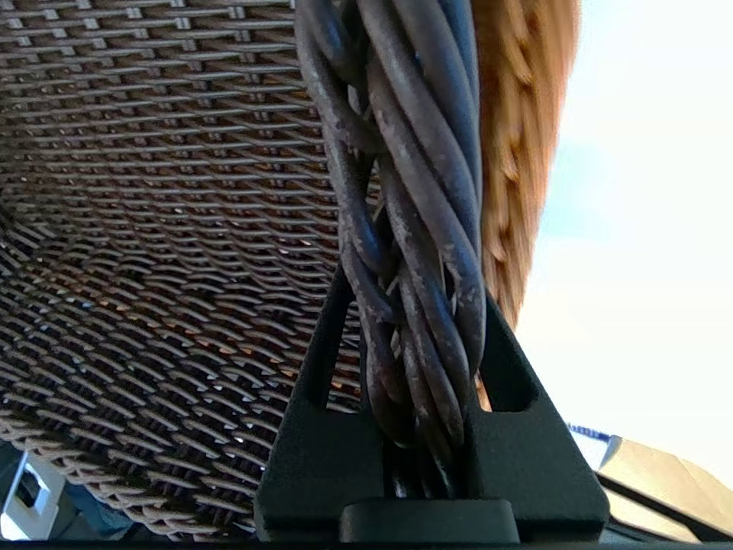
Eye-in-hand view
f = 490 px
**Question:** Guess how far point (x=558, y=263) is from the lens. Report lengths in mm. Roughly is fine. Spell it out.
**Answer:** Two hundred ninety-one millimetres.

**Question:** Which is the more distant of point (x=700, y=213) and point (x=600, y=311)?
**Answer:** Point (x=600, y=311).

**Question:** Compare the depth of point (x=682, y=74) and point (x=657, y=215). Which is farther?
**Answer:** Point (x=657, y=215).

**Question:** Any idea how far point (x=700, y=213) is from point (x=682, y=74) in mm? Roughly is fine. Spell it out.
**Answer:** Sixty-nine millimetres.

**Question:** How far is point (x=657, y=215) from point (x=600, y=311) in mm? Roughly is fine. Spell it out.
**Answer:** Sixty-six millimetres.

